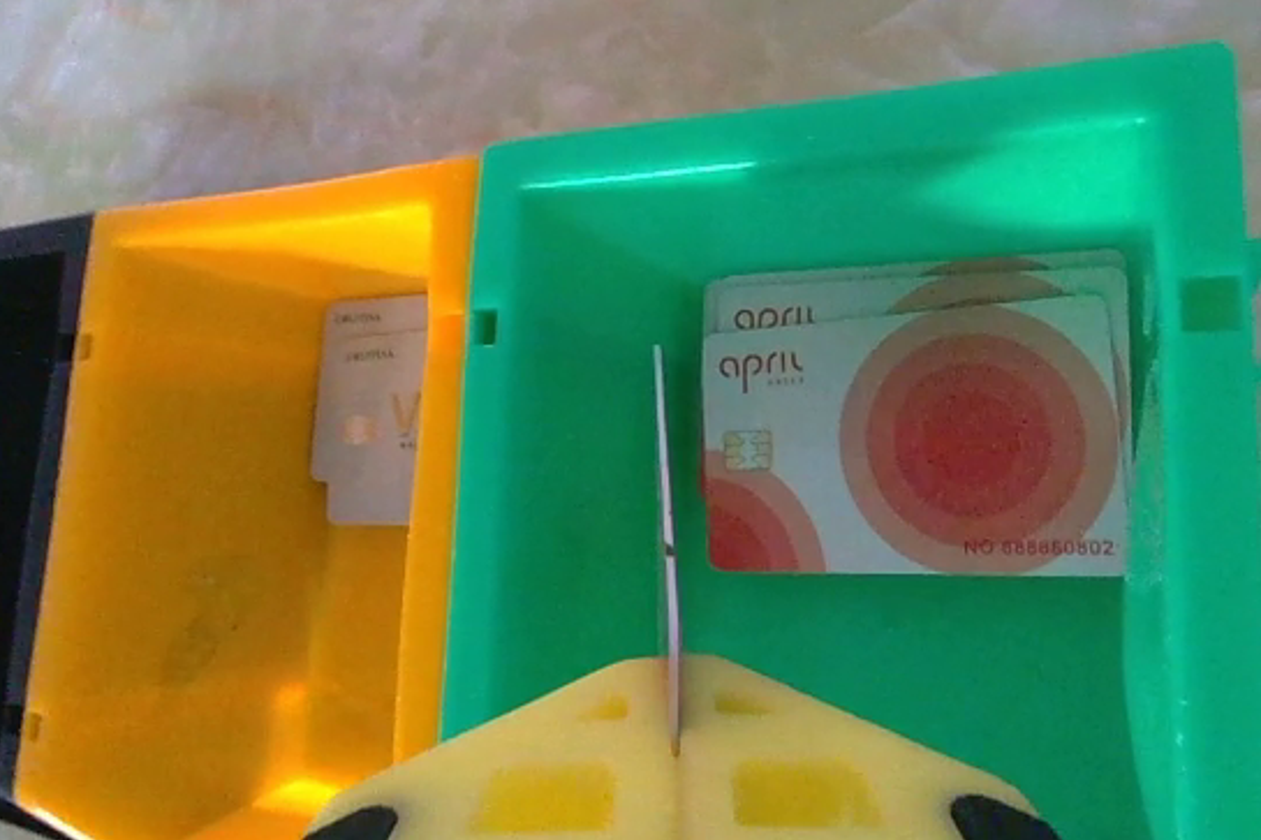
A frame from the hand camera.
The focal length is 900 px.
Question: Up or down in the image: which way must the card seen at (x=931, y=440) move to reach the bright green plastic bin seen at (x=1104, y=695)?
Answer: down

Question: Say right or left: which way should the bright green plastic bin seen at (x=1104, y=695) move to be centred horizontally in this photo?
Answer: left

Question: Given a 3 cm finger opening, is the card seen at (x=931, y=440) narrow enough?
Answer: no

